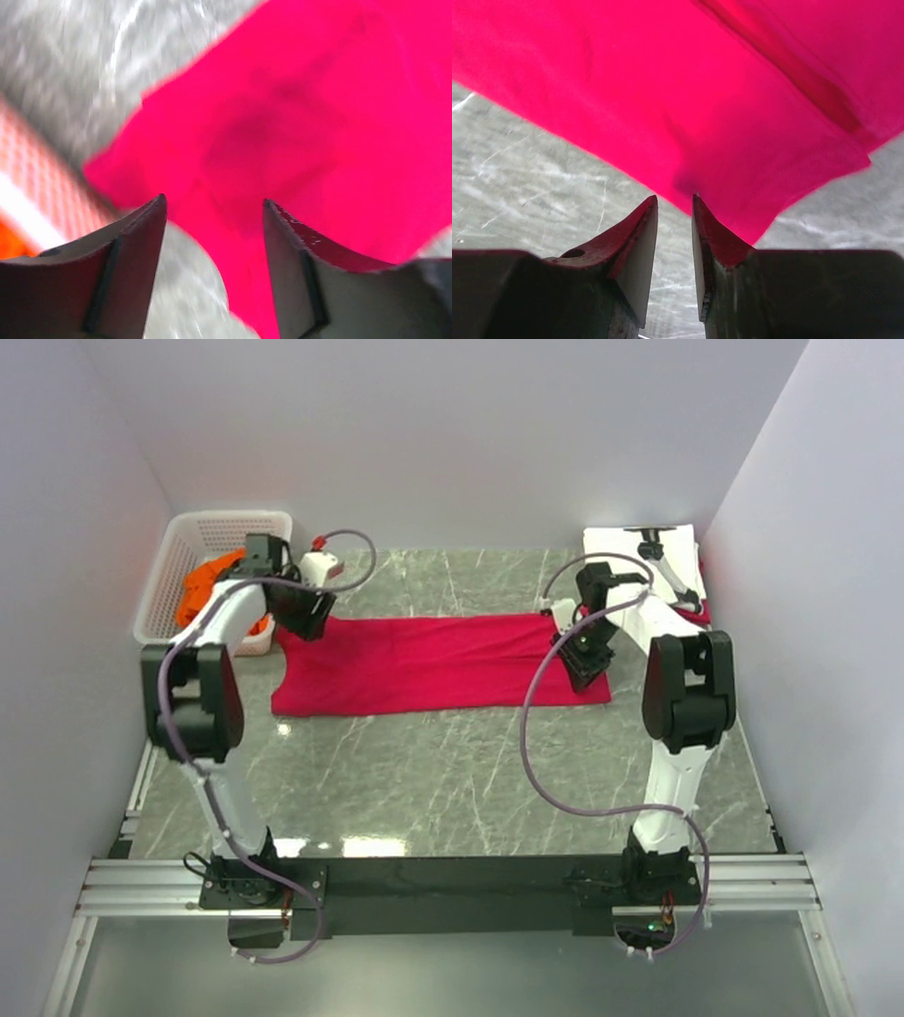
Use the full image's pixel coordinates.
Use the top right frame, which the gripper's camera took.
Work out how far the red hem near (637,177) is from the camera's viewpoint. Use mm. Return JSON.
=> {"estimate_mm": 175}
